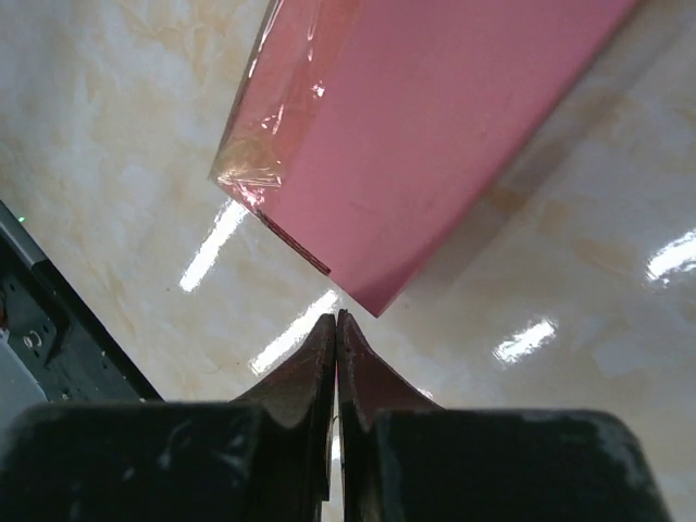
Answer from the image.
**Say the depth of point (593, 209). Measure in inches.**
About 4.9 in

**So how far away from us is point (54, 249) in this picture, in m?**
About 0.284 m

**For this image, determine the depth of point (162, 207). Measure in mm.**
About 216 mm

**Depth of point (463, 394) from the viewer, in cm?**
About 16.9 cm

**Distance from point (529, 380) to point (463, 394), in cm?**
About 2.7 cm

